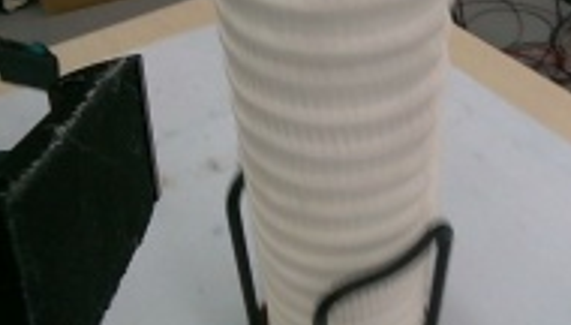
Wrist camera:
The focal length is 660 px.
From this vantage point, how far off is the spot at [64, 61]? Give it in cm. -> 61.7 centimeters
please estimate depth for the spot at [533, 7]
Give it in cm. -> 184.0 centimeters
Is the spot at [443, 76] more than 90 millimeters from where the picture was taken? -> yes
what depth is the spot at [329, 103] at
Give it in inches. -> 7.7 inches
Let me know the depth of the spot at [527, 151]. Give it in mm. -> 469 millimeters
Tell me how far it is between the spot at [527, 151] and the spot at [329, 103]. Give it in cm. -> 31.9 centimeters
